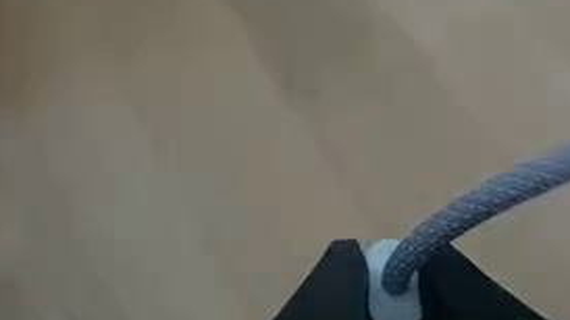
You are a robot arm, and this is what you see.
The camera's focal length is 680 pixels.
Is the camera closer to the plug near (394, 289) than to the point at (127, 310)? Yes.
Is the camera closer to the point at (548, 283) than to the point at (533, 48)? Yes.
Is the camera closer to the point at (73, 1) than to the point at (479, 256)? No.
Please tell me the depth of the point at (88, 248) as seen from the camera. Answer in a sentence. I'd say 0.19 m.
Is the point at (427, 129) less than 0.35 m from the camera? Yes.
